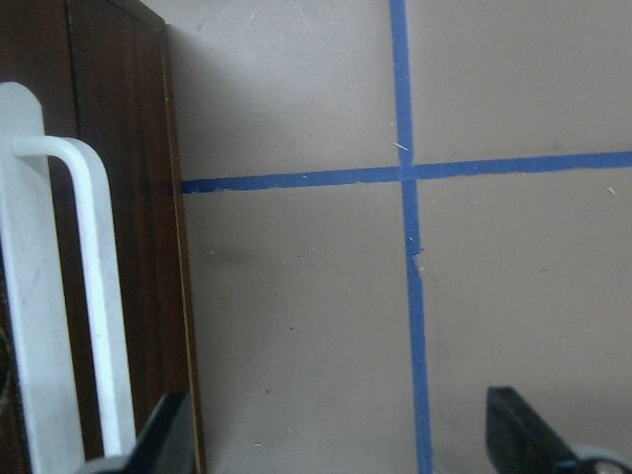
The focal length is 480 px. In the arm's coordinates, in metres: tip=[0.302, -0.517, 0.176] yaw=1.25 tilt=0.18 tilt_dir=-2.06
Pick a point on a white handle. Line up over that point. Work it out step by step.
White handle: at (21, 149)
Going straight down, the gripper lands at: (362, 292)
Error right in the image ≈ -0.119 m
Error up in the image ≈ 0.087 m
Image right, in the arm's axes = (cos(yaw), sin(yaw)) = (cos(1.25), sin(1.25)) = (0.315, 0.949)
Image up, in the arm's axes = (-sin(yaw), cos(yaw)) = (-0.949, 0.315)
Move = error right × image right + error up × image up = -0.119 × (0.315, 0.949) + 0.087 × (-0.949, 0.315) = (-0.120, -0.086) m
Target = tip + move = (0.302, -0.517) + (-0.120, -0.086) = (0.182, -0.603) m
Distance to move = √((-0.120)² + (-0.086)²) = 0.148 m
Lined up already (within 0.02 m)? 0.148 ≥ 0.02, so no
